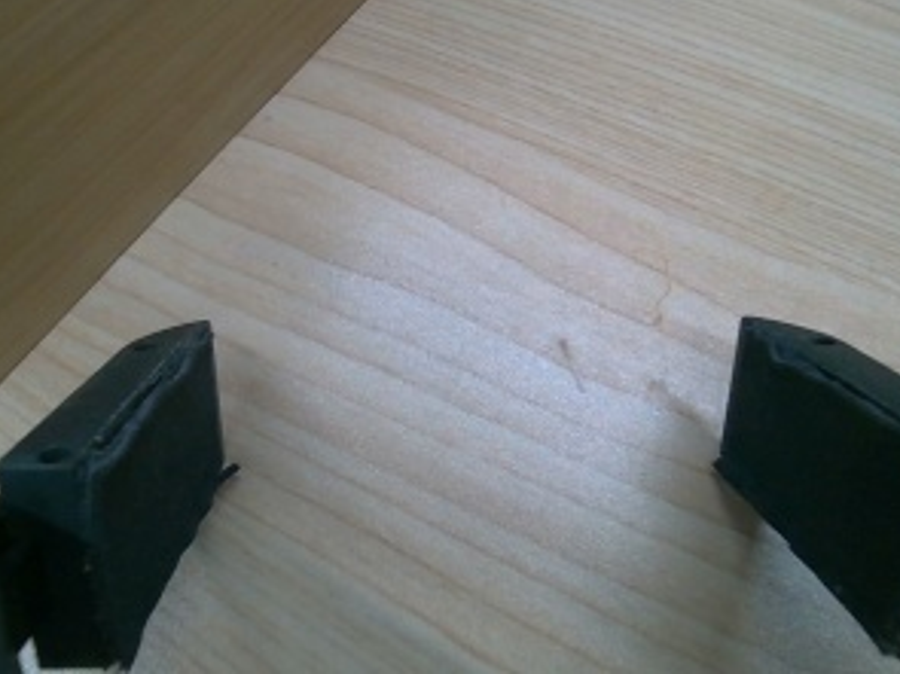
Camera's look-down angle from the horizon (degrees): 63
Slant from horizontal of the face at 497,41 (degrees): 0
